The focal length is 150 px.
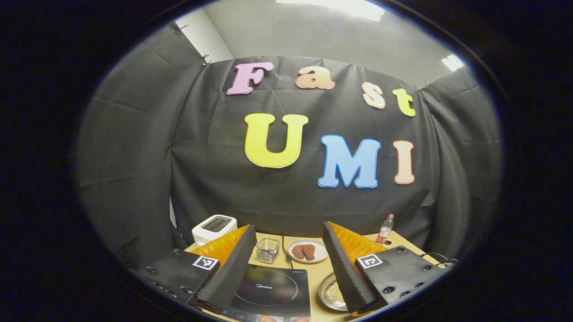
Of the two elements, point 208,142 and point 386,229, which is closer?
point 386,229

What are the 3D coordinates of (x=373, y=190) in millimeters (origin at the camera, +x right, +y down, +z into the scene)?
(488, 181, 678)

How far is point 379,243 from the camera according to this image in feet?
1.651

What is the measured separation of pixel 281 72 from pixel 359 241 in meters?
0.986

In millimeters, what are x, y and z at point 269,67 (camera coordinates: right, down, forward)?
(-117, -725, 737)

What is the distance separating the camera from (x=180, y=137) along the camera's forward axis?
65.6 centimetres

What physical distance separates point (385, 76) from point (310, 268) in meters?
1.477

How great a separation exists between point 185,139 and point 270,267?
34.24 inches

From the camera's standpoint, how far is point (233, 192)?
696mm

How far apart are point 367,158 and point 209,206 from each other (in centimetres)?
95.4

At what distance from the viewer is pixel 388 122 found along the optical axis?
2.268ft

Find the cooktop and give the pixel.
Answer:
(273, 290)

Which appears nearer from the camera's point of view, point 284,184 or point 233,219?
point 233,219

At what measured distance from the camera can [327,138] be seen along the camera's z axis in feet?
2.300

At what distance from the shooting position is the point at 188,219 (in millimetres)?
692

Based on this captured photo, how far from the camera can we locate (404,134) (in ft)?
2.230

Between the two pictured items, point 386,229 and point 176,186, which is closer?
point 386,229

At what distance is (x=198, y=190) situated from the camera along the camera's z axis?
687mm
